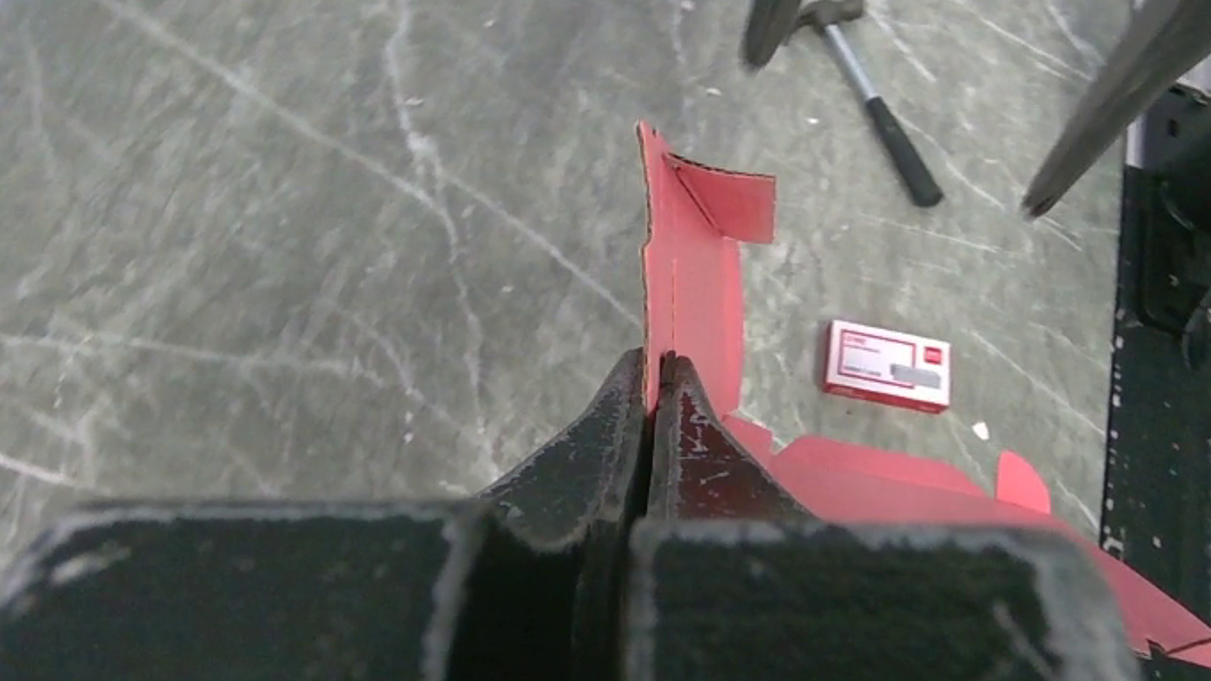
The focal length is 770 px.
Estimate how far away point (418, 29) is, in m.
0.495
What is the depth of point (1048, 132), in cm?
52.6
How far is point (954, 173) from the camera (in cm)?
50.0
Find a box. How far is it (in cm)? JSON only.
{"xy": [886, 365], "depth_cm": 42.0}
